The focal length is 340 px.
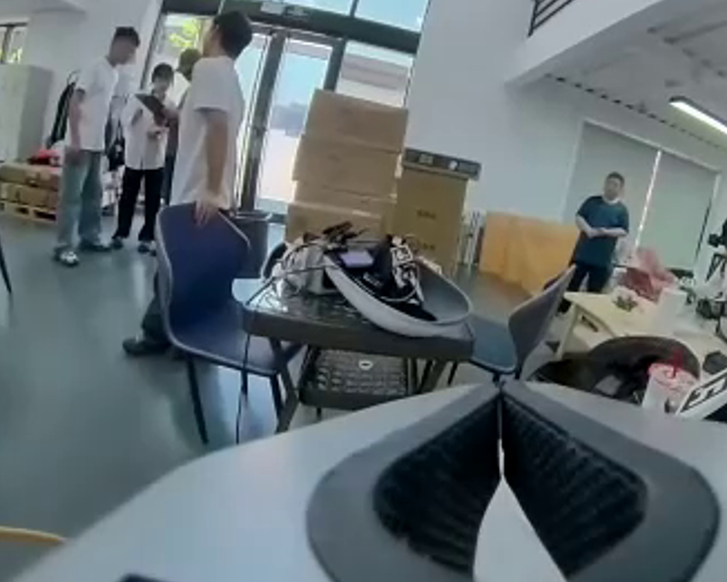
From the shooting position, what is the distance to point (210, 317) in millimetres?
1326

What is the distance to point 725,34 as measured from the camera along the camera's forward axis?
97.4 centimetres

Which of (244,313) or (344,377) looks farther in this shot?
(344,377)

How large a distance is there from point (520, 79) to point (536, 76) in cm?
23.8

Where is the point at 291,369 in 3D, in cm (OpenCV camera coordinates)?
(-25.2, 26.7, 124.2)

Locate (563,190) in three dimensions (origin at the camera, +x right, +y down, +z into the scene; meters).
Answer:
(2.566, -1.273, 3.743)

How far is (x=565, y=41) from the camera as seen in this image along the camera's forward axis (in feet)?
6.638

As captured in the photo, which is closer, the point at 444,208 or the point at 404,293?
the point at 404,293

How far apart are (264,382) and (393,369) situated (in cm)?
74.0

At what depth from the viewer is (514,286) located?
3625mm

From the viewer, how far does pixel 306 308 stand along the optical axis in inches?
38.42

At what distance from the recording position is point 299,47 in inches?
147.33

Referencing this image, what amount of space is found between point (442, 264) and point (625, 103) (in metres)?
3.544

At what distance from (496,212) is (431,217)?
157.3 cm

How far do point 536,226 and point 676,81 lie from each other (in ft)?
7.479

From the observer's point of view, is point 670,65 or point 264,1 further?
point 264,1

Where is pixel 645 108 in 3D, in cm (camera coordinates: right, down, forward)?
(364.3, -238.8, 296.0)

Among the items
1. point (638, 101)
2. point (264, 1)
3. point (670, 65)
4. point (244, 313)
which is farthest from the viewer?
point (264, 1)

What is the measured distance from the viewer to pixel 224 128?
121.9 cm

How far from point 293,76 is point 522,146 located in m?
3.083

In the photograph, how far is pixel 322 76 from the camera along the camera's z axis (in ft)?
12.637

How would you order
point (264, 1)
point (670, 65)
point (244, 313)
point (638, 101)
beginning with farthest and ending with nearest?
1. point (264, 1)
2. point (638, 101)
3. point (670, 65)
4. point (244, 313)

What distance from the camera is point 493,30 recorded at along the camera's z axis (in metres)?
3.097
